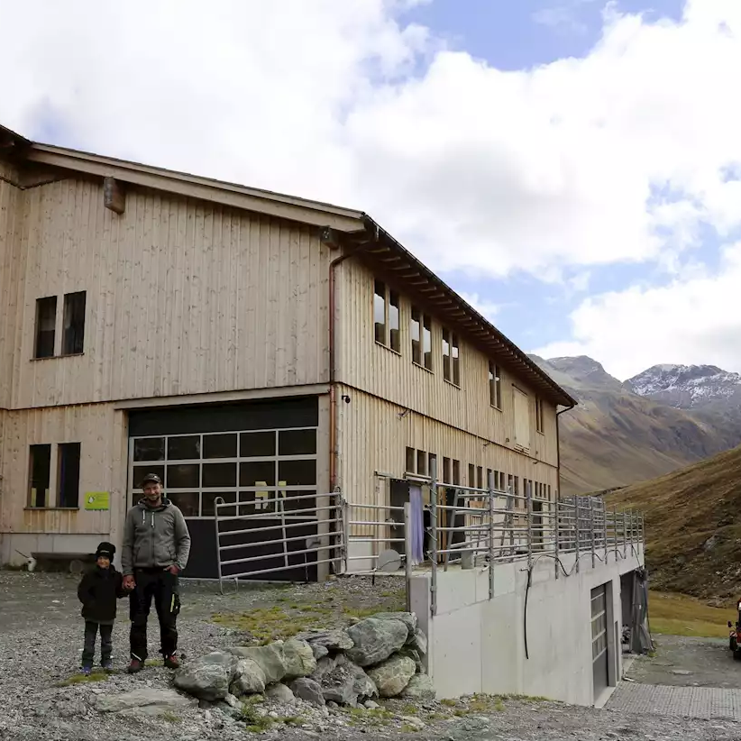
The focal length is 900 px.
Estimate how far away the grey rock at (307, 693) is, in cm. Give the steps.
Endpoints: (288, 684), (325, 701)
Actual size ≈ 36.1 cm
Apparent size = sqrt((325 - 288)^2 + (701 - 684)^2) = 41 px
Distance from the camera = focal length * actual size / apparent size = 900 * 36.1 / 41 = 792.4 cm
